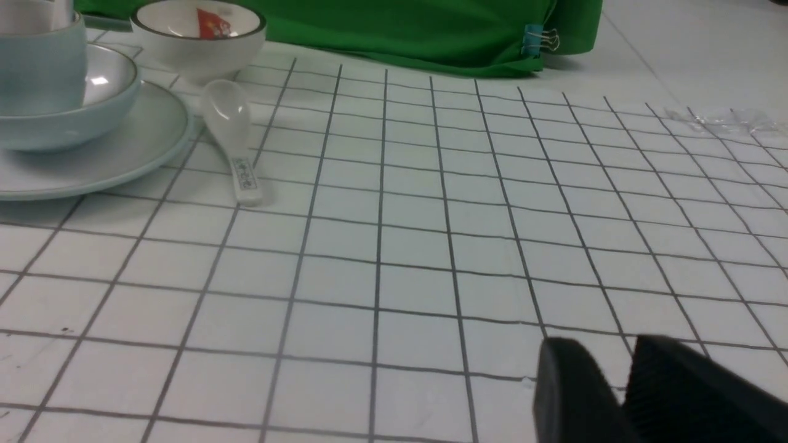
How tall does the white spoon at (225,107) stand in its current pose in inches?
1.1
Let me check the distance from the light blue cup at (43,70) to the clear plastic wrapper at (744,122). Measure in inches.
25.7
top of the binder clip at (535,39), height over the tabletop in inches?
2.0
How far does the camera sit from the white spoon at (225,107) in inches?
17.2
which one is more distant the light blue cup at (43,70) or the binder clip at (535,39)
binder clip
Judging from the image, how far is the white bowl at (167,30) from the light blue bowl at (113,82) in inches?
5.4
